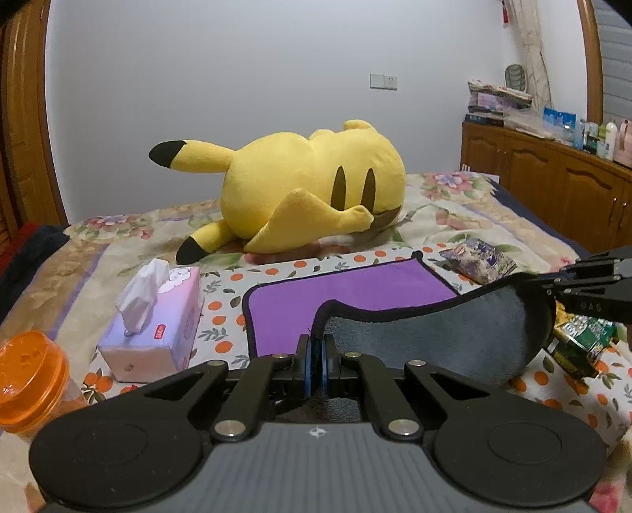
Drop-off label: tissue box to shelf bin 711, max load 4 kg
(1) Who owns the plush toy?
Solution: Can't tell from the photo
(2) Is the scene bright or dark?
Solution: Bright
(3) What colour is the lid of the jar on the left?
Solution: Orange
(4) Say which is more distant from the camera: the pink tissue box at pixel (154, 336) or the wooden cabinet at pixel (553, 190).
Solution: wooden cabinet
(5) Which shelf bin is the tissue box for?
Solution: Bin 711
